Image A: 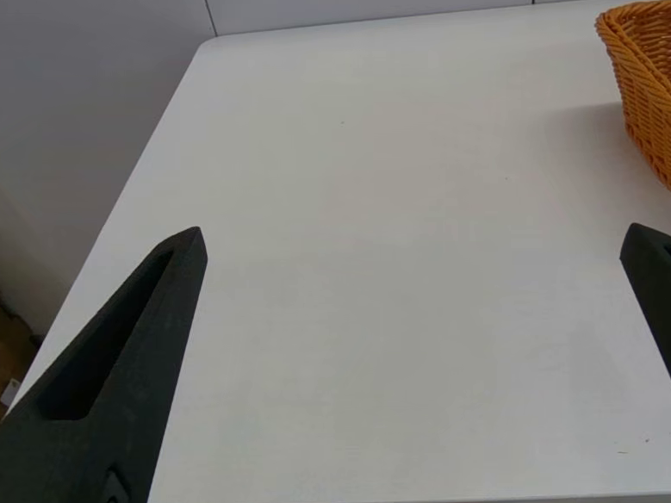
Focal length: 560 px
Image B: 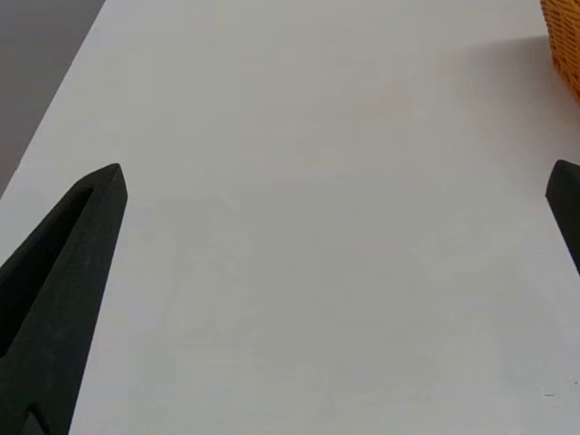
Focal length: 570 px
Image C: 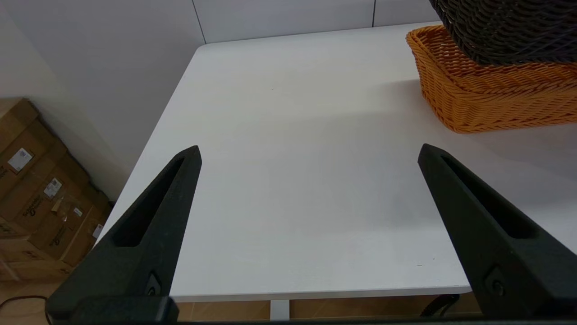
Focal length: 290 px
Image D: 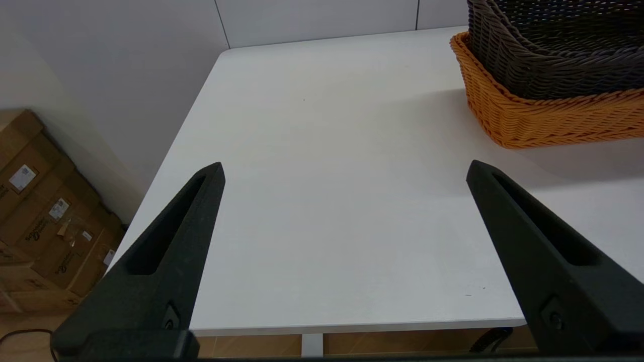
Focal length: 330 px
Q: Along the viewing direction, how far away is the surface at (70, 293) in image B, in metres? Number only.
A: 0.090
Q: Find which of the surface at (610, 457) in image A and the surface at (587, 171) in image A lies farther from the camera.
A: surface at (587, 171) in image A
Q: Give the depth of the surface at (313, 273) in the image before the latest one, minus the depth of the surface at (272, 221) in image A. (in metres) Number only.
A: -0.153
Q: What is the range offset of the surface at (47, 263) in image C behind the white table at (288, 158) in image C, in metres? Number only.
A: 0.551
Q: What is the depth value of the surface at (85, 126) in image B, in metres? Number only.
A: 0.477
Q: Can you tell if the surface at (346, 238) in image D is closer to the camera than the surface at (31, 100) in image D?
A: Yep
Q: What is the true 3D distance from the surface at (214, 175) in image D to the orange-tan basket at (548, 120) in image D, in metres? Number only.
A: 0.372
